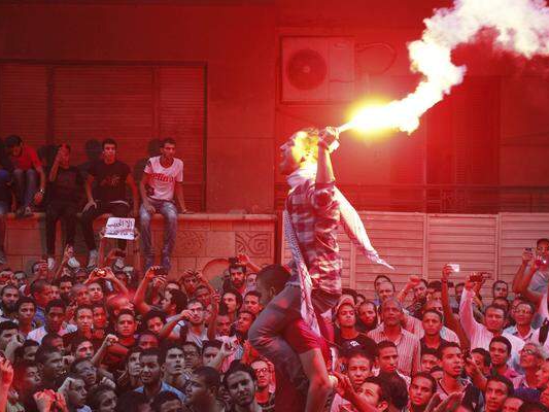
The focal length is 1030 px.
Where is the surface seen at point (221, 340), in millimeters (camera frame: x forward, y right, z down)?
(10906, -555, 1422)

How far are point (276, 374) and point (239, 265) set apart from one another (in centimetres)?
524

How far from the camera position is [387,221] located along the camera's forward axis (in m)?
15.7

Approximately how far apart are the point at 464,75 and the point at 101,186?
674 centimetres

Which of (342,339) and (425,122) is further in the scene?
(425,122)

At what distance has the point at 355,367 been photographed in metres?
9.55

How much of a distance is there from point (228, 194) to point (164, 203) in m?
2.08

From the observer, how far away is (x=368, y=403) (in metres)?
8.75

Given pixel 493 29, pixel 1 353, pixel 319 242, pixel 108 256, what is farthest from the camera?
pixel 493 29

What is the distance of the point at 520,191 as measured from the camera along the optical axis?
1659 cm

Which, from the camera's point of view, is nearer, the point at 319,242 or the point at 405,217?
the point at 319,242

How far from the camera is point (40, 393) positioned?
8.67 m

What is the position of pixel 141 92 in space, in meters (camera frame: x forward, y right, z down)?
(17.28, -2.22, -1.91)

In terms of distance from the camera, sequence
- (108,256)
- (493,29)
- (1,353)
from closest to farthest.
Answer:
(1,353) → (108,256) → (493,29)

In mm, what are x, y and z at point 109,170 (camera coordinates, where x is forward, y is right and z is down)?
(15031, -2398, -517)

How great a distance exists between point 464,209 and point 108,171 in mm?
5696

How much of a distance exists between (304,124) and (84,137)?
371cm

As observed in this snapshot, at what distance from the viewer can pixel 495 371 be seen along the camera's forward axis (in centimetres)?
1029

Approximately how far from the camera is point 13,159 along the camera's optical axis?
15.6 meters

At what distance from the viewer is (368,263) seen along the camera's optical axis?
15585mm

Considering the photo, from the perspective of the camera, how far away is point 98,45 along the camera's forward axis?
17022mm

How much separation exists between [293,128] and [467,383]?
8.58 m
